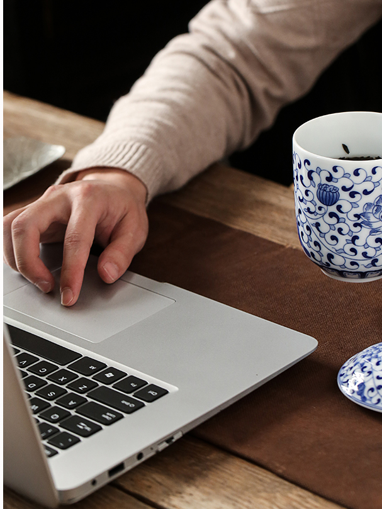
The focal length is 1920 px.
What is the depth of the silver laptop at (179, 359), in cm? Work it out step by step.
Edges: (3, 345), (317, 345)
Physical size ≈ 20.3 cm
Size in pixels = 317 − 3 = 314 px
Distance = focal length × physical size / size in pixels = 1920 × 20.3 / 314 = 124.1 cm
